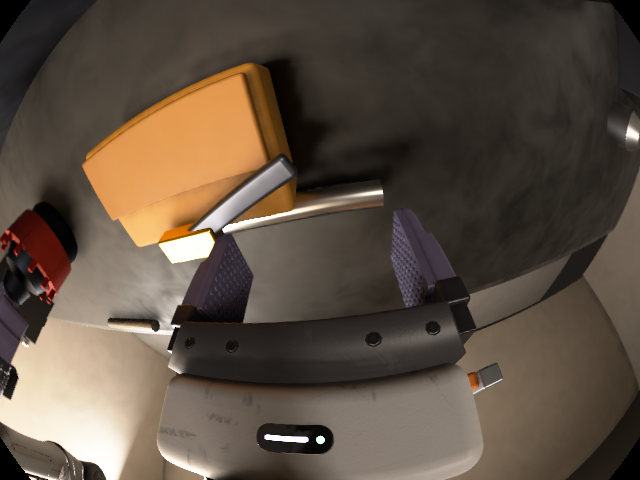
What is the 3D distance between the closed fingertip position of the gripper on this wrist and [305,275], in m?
0.114

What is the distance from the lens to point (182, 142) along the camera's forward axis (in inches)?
3.63

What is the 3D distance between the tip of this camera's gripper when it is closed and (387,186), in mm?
87

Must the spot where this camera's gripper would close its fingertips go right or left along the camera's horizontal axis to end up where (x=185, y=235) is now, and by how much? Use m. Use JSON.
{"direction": "left", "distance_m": 0.077}

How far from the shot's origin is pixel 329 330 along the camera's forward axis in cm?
6.3

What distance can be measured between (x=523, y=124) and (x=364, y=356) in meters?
0.241

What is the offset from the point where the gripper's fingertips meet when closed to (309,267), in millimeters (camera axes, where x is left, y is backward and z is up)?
(8, -100, -24)

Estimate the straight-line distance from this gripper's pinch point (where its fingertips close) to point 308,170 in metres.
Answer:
0.065

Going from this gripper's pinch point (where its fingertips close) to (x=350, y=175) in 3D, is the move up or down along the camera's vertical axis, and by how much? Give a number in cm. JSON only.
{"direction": "up", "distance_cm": 5.4}

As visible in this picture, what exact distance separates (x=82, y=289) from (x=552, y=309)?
5199 mm

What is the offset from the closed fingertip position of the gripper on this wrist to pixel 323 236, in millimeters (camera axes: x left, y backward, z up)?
(-6, -75, 7)

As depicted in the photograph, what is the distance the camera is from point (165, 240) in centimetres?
12.0

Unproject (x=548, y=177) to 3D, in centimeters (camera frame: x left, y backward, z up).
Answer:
(-27.7, -16.6, 7.6)

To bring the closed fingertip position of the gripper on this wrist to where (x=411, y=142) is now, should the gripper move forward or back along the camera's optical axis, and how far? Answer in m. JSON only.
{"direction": "forward", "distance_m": 0.020}

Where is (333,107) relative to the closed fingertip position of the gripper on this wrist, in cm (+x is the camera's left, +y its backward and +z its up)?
(-1.2, -0.3, 9.3)

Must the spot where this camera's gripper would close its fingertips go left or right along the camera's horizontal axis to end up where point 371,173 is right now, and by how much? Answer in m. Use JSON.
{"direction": "right", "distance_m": 0.043}

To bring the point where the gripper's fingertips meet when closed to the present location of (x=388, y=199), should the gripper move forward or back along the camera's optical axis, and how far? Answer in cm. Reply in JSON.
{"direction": "forward", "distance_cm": 5.3}

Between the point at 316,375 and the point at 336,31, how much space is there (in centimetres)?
17.3

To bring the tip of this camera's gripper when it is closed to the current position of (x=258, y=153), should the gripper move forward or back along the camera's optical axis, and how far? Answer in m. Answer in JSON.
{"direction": "back", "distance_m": 0.030}

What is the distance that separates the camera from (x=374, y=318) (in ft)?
0.206
